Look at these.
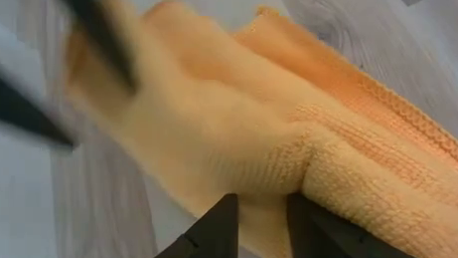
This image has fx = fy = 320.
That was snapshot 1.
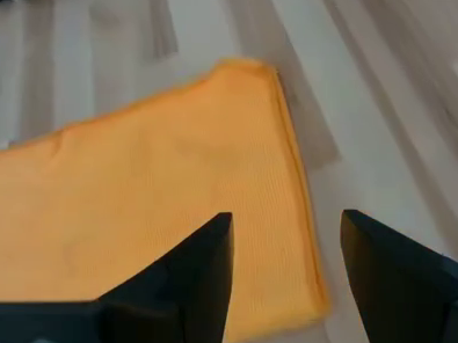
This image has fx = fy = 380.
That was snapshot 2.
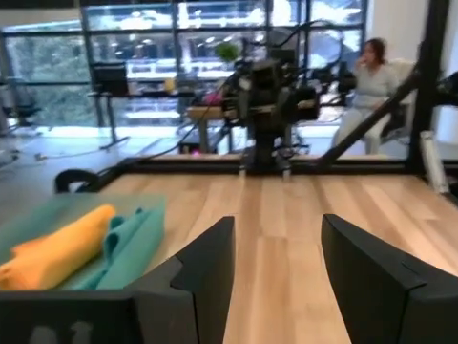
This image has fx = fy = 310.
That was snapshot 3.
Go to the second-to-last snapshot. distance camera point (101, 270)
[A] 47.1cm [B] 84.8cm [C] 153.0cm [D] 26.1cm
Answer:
D
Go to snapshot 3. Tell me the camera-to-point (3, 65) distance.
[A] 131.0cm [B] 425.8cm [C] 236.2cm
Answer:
B
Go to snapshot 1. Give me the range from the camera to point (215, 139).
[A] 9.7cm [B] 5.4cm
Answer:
A
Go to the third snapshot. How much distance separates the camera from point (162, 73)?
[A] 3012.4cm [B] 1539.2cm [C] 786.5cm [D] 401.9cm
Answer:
D
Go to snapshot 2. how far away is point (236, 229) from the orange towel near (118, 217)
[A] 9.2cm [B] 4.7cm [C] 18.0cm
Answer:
A
